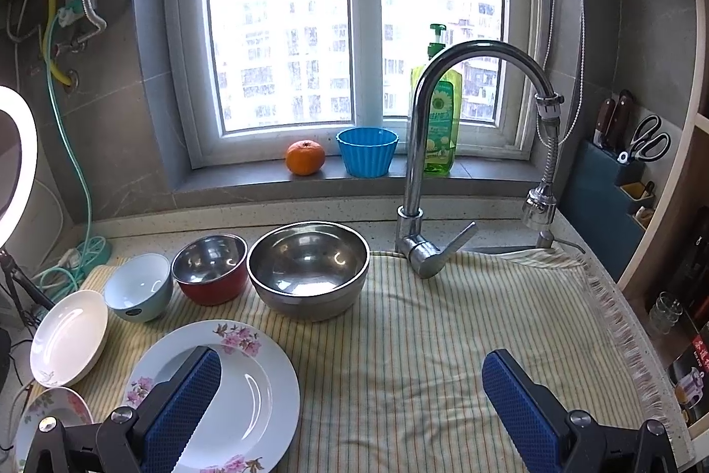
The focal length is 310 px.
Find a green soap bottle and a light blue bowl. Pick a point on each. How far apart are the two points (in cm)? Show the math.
Green soap bottle: pixel (445, 105), depth ≈ 47.5 cm
Light blue bowl: pixel (366, 149), depth ≈ 50.3 cm
Offset in the image plane ≈ 15.7 cm
Depth offset = 50.3 - 47.5 = 2.8 cm
Distance = sqrt(offset in the image plane^2 + depth offset^2) = sqrt(15.7^2 + 2.8^2) = 15.9 cm
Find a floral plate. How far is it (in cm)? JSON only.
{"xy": [246, 431], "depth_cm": 26.0}
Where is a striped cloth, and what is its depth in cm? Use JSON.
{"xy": [400, 465], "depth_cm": 24.1}
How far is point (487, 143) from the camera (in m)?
0.65
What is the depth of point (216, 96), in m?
0.56
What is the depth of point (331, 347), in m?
0.35
